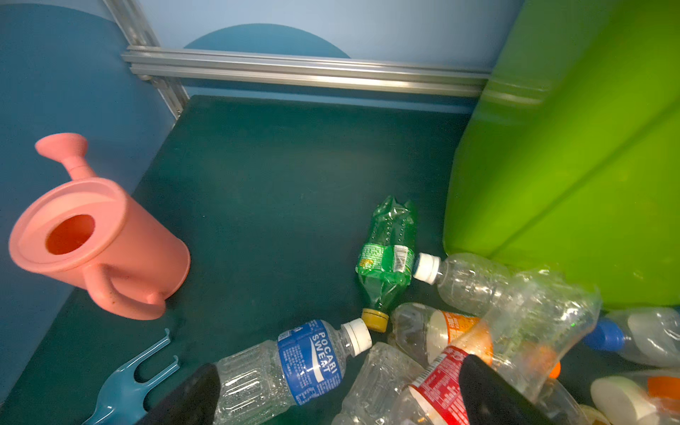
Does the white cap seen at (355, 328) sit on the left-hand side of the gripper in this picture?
no
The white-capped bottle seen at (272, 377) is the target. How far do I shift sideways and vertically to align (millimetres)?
53 millimetres to the left; 112 millimetres down
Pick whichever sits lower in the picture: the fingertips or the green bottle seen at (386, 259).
the fingertips
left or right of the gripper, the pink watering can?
left
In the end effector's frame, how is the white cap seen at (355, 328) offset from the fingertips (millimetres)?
24 millimetres to the right; 103 millimetres down; 117 millimetres forward
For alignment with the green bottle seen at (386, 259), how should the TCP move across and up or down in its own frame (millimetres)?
65 millimetres to the right; 65 millimetres down
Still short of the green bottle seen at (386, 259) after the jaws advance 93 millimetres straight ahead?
yes
